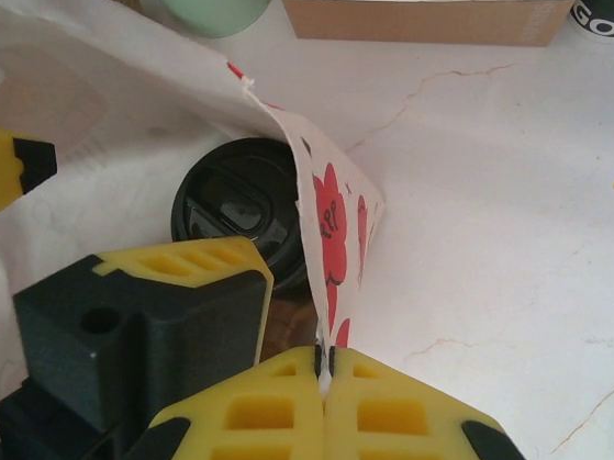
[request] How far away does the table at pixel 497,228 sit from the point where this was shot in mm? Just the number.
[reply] 319
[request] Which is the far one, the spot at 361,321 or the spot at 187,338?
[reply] spot at 361,321
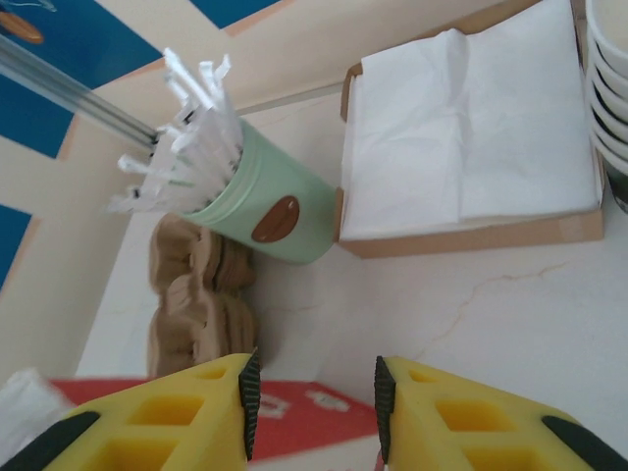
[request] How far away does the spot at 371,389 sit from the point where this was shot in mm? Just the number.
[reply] 350
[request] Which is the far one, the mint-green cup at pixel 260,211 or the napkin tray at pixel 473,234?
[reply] mint-green cup
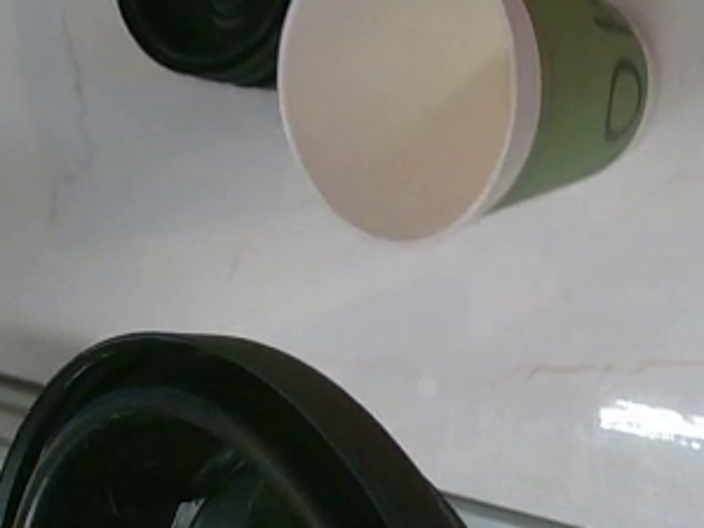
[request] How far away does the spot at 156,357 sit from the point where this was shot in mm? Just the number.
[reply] 98
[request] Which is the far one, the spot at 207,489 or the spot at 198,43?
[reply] spot at 198,43
